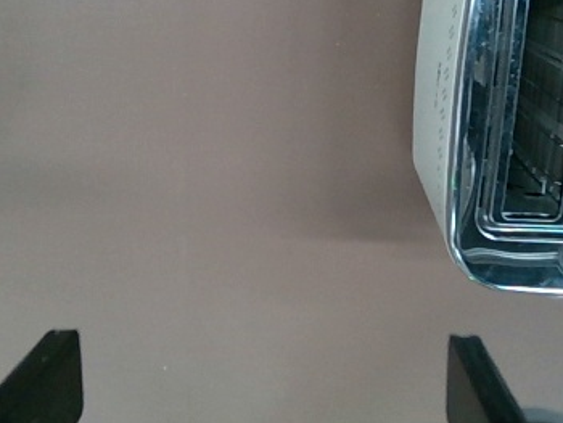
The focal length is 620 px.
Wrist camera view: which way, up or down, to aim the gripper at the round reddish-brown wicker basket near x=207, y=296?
round reddish-brown wicker basket not found
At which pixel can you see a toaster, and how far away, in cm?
x=547, y=103, 41.1 centimeters
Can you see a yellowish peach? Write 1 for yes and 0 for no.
0
